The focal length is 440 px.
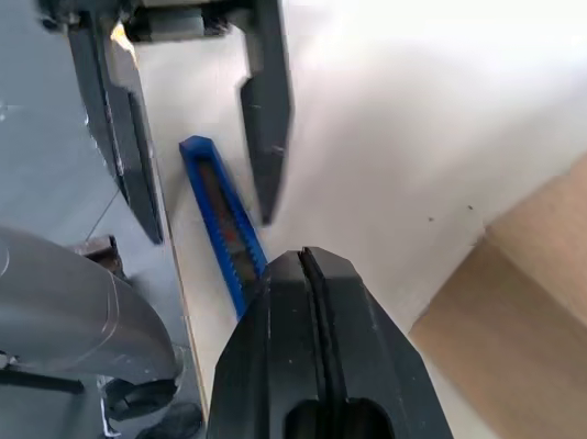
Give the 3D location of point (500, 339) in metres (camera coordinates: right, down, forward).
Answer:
(0.049, 0.028, 0.102)

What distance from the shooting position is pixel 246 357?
63 millimetres

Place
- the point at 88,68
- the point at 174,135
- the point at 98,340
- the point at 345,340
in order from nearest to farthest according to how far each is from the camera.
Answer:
the point at 345,340
the point at 88,68
the point at 174,135
the point at 98,340

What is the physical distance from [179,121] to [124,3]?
8.1 cm

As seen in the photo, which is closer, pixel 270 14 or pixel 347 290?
pixel 347 290

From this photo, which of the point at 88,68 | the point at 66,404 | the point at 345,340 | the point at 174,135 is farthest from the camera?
the point at 66,404

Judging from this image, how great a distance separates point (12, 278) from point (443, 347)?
314 mm

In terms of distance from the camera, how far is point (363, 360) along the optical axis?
0.200ft

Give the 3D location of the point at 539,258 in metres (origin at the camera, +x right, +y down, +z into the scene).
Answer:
(0.048, 0.008, 0.084)

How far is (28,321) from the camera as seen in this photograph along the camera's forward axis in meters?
0.326

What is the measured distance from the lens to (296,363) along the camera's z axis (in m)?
0.060

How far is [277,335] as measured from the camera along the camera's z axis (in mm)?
64

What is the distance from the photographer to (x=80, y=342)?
0.370 meters

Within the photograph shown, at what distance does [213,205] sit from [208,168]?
0.068 ft

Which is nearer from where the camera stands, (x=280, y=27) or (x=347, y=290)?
(x=347, y=290)

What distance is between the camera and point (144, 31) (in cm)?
14.2

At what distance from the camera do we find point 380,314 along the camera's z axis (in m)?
0.071

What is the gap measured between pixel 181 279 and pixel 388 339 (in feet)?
0.342

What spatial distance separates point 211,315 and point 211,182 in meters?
0.056

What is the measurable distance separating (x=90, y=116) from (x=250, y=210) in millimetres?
67

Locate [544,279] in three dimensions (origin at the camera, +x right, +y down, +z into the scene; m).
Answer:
(0.047, 0.011, 0.082)

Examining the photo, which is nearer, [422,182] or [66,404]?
[422,182]

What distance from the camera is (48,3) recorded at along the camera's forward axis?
0.396ft
